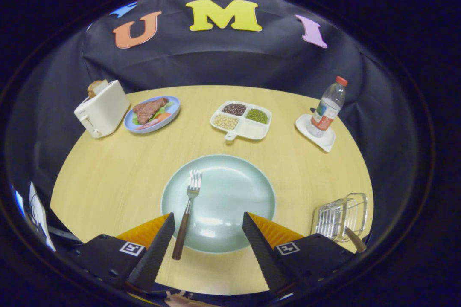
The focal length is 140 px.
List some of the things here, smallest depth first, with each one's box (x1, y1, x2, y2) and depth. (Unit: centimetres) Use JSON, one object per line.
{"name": "light green plate", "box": [160, 155, 276, 253], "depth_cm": 26.1}
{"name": "fork with wooden handle", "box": [172, 170, 202, 260], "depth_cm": 26.2}
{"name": "white divided dish", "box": [295, 114, 336, 152], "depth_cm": 31.7}
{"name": "white divided dish", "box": [210, 101, 272, 141], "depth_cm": 35.4}
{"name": "cooked meat", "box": [132, 98, 169, 125], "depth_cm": 37.9}
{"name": "blue plate", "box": [124, 96, 180, 133], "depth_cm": 41.0}

